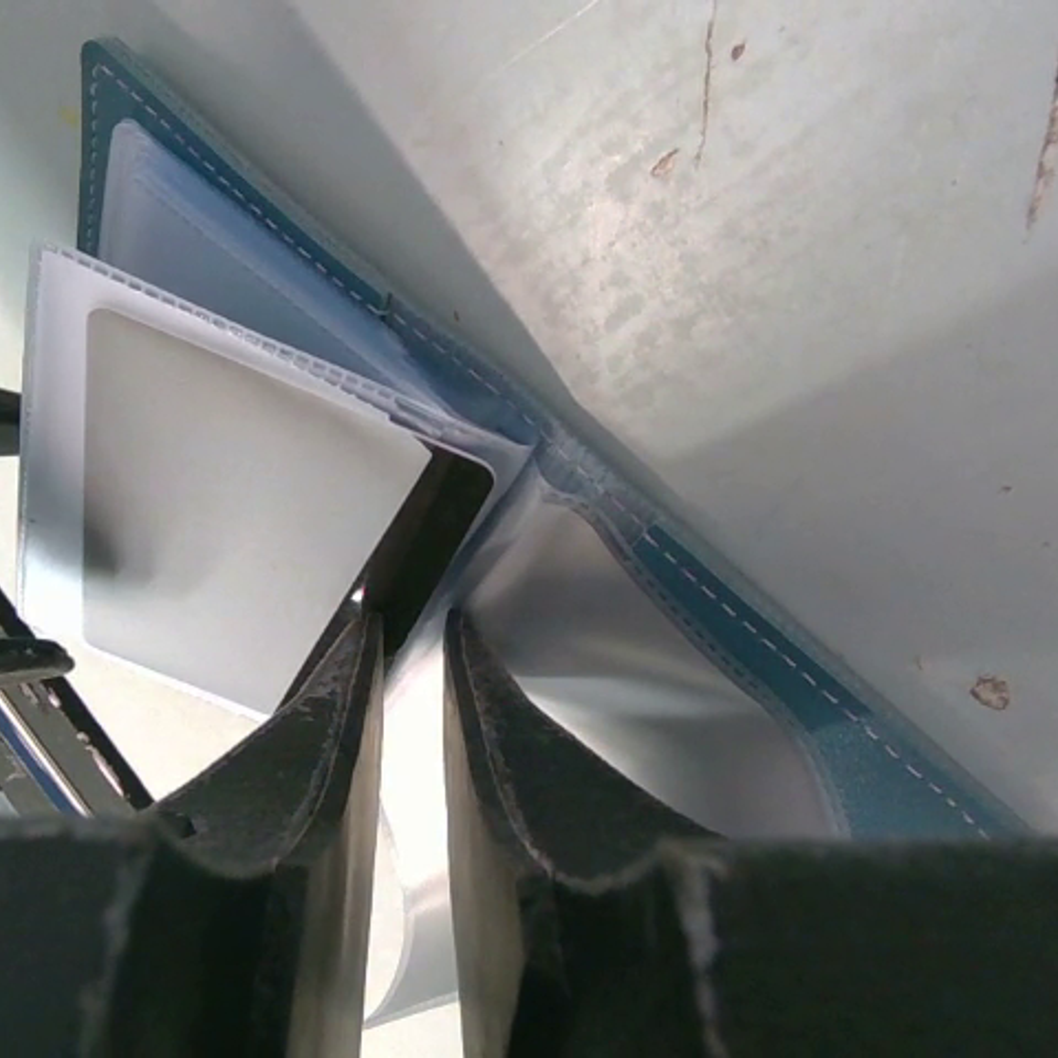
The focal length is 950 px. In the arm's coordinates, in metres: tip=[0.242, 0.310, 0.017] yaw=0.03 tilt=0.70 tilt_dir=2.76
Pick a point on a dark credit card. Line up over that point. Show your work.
Dark credit card: pixel (433, 530)
Going straight down, the gripper lands at: (436, 615)
Error right in the image ~ 0.008 m
Error up in the image ~ 0.027 m
Image right, in the arm's axes = (cos(yaw), sin(yaw)) = (cos(0.03), sin(0.03)) = (1.000, 0.030)
Image up, in the arm's axes = (-sin(yaw), cos(yaw)) = (-0.030, 1.000)
Move = error right * image right + error up * image up = 0.008 * (1.000, 0.030) + 0.027 * (-0.030, 1.000) = (0.007, 0.027) m
New position = tip + move = (0.242, 0.310) + (0.007, 0.027) = (0.249, 0.337) m
Length of the move = sqrt(0.007**2 + 0.027**2) = 0.028 m
Already lined up (within 0.02 m)? 0.028 >= 0.02, so no
